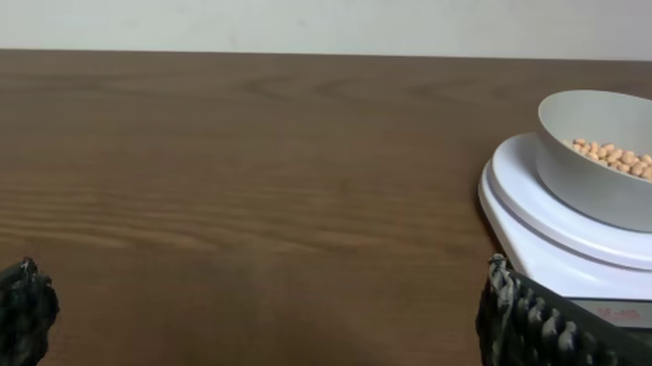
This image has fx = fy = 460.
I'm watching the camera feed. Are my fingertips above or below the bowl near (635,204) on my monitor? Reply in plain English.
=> The fingertips appear below the bowl near (635,204) in the frame.
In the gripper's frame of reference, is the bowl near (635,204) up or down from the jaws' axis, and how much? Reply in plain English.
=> Shift 8.3 cm down.
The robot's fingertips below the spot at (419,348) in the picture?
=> No.
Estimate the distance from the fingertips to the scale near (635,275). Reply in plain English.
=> approx 29.2 cm
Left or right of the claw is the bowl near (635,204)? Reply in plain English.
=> For the bowl near (635,204), it's right.
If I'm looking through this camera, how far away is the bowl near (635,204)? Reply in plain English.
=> I'd say 26.7 cm.
